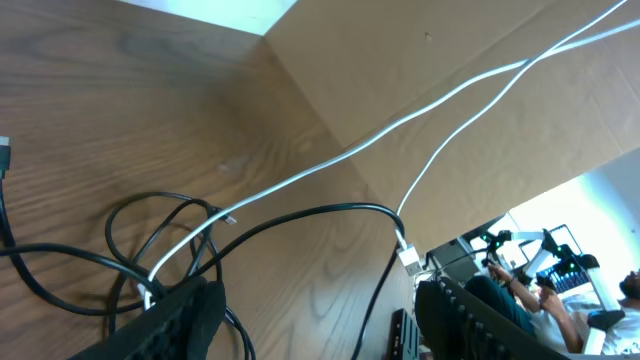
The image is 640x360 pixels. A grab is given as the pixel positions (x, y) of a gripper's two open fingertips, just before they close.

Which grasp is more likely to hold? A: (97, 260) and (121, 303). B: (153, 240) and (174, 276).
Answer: B

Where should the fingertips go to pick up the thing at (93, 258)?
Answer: [[158, 244], [169, 273]]

